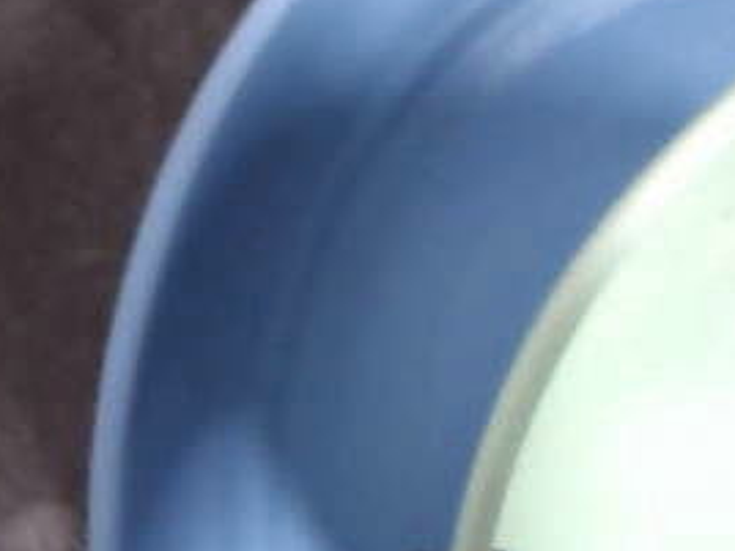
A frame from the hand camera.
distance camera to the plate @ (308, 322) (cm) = 15.3
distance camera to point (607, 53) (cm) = 16.6
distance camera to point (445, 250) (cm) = 16.1
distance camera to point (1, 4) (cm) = 15.8
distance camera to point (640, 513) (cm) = 15.8
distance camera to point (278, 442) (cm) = 15.1
